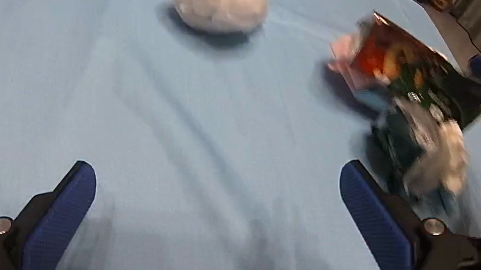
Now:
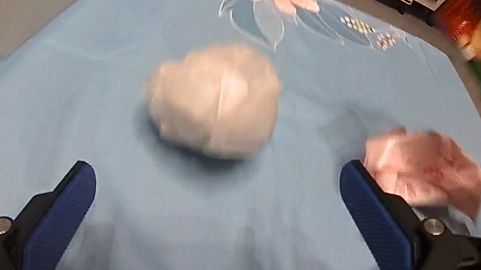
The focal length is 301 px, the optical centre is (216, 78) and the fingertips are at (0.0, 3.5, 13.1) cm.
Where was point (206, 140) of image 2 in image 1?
[214, 12]
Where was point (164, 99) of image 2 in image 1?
out of view
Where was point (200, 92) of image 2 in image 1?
out of view
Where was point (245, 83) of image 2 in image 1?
out of view
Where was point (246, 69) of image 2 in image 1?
out of view
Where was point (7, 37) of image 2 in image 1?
out of view
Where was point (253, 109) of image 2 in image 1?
out of view
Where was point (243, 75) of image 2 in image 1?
out of view
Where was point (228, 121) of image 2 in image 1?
out of view
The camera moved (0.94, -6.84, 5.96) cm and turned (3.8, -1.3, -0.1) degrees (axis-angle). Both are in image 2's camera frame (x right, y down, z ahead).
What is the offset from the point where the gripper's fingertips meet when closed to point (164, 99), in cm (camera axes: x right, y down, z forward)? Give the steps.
Same point in image 1: out of view, so can't triangulate
Depth by eye ≈ 15.9 cm
Right of the camera = (x - centre x) · depth / focal length = (164 - 216) · 15.9 / 301 = -2.7 cm
Down from the camera = (y - centre y) · depth / focal length = (99 - 78) · 15.9 / 301 = 1.1 cm
Offset = (right, down, depth) - fingertips = (-2.7, 1.1, 15.9) - (0.0, 3.5, 13.1) = (-2.7, -2.4, 2.8) cm
Between the fingers? no
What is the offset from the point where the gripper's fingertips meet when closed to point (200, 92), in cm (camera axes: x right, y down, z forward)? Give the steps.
Same point in image 1: out of view, so can't triangulate
Depth by eye ≈ 15.1 cm
Right of the camera = (x - centre x) · depth / focal length = (200 - 216) · 15.1 / 301 = -0.8 cm
Down from the camera = (y - centre y) · depth / focal length = (92 - 78) · 15.1 / 301 = 0.7 cm
Offset = (right, down, depth) - fingertips = (-0.8, 0.7, 15.1) - (0.0, 3.5, 13.1) = (-0.8, -2.8, 2.0) cm
Between the fingers? no
